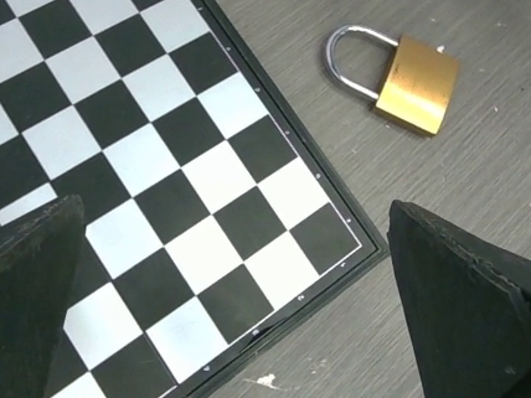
Swiping the brass padlock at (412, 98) toward the gripper: right or left, from the camera's view?
=> left
If the robot turned its wrist camera as little as possible so that the brass padlock just slipped out of view, would it turn right or left?
=> left
